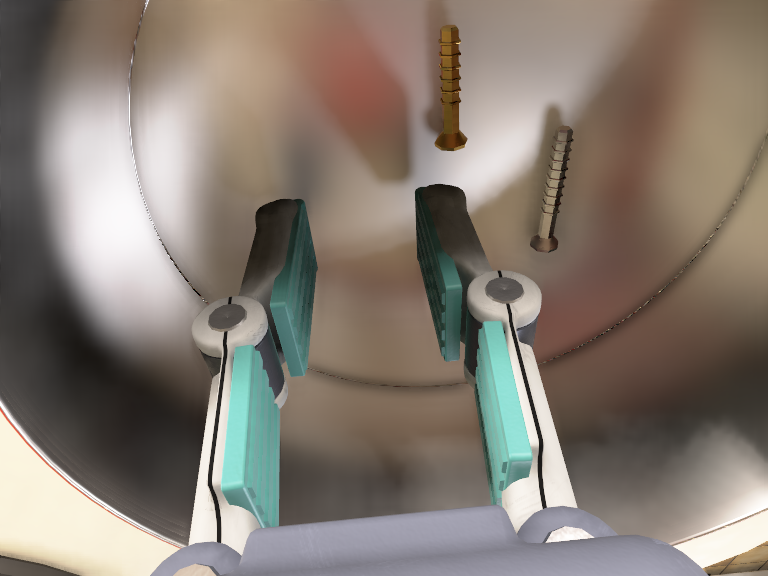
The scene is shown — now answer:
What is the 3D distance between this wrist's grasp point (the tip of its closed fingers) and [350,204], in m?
0.032

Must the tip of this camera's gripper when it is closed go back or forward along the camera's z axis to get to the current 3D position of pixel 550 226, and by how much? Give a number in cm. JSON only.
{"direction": "forward", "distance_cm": 2.8}

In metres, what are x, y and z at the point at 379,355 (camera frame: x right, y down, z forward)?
(-0.002, 0.028, 0.208)

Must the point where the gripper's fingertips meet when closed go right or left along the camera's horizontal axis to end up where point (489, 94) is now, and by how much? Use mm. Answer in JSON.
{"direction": "right", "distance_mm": 34}

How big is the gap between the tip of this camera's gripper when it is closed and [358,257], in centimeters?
3.9

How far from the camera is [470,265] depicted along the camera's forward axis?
111 mm

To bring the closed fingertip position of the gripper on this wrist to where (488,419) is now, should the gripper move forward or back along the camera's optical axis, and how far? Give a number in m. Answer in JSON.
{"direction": "back", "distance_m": 0.045}

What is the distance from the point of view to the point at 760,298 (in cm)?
15.9

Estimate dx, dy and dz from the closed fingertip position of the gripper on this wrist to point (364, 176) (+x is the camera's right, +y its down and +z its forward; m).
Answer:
(-0.001, -0.026, 0.019)

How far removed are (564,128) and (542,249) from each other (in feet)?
0.132

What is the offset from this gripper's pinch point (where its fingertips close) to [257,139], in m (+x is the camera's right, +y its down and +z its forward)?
(-0.031, -0.035, 0.009)

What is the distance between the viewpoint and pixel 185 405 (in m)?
0.152

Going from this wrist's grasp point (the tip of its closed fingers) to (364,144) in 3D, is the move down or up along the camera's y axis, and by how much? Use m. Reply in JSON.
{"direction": "up", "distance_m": 0.034}

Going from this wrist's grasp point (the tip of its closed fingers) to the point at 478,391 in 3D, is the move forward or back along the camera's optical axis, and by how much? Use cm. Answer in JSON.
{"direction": "back", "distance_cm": 3.2}

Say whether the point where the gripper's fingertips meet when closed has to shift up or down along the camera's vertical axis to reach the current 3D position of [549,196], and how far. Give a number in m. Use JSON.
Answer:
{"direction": "up", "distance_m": 0.021}

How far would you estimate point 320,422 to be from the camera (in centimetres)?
19.3

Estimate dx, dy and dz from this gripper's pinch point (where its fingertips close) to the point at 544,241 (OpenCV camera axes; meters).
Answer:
(0.058, -0.008, 0.031)

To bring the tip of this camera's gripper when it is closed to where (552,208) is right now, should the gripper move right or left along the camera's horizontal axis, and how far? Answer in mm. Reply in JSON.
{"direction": "right", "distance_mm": 58}
